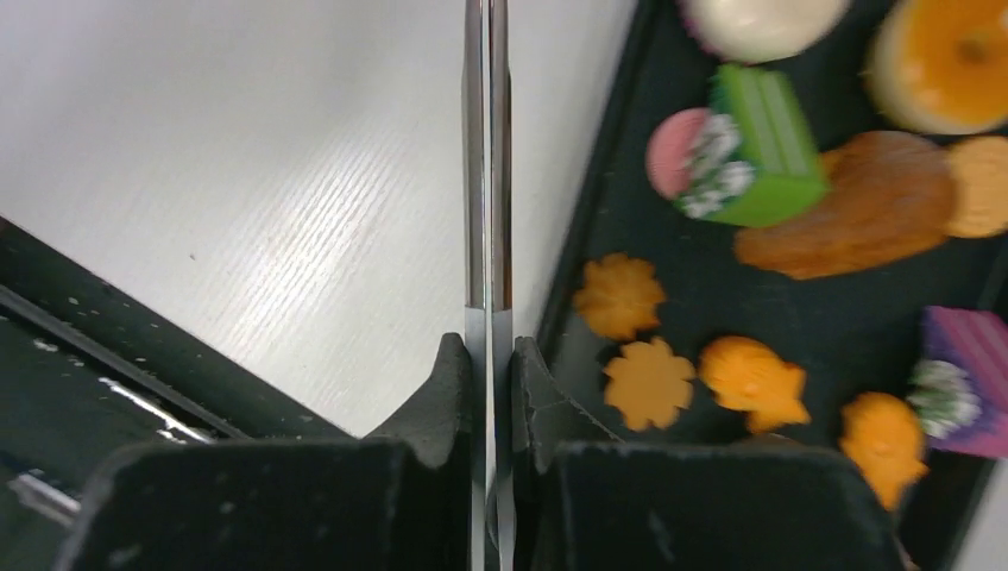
longest side of the pink round cake seen at <673, 137>: 1.6 inches.
the pink round cake seen at <673, 137> - width: 0.7 inches.
